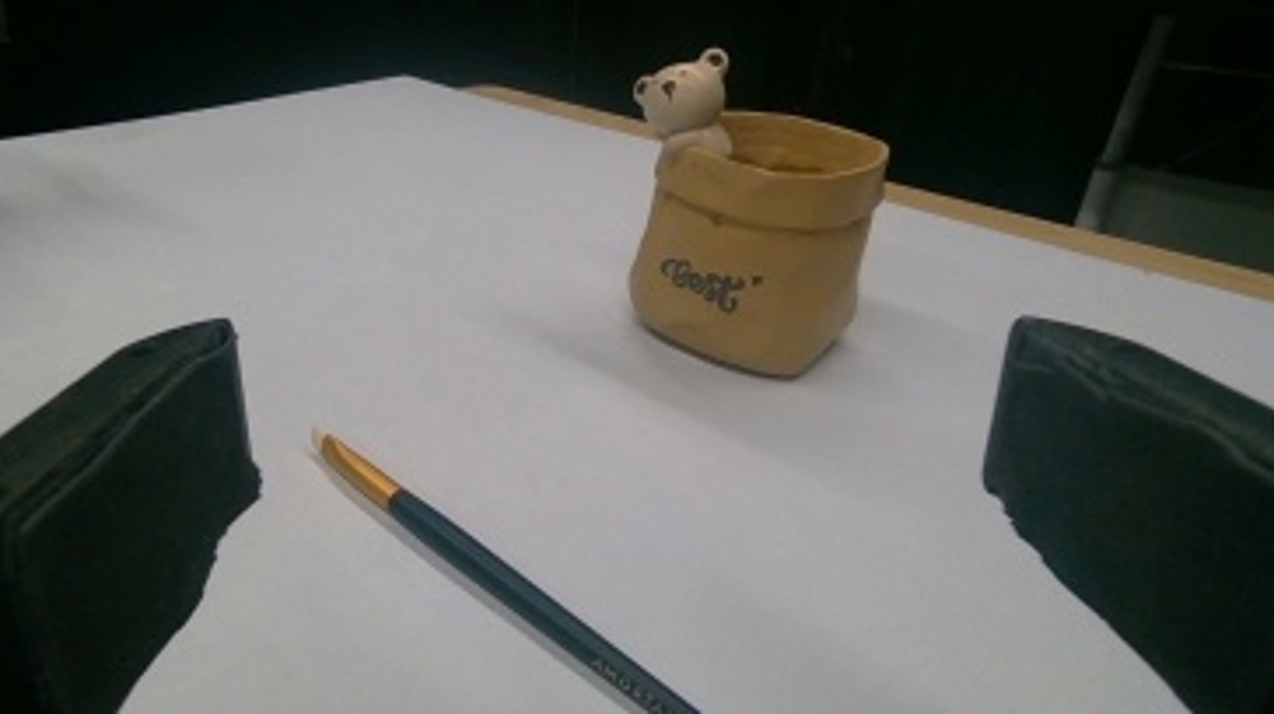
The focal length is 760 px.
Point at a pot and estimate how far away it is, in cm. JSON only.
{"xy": [761, 243], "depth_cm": 25.0}
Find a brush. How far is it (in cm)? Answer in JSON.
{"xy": [505, 579], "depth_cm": 18.2}
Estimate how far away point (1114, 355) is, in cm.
7.3
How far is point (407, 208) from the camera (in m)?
0.42
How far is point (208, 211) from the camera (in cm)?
41.4
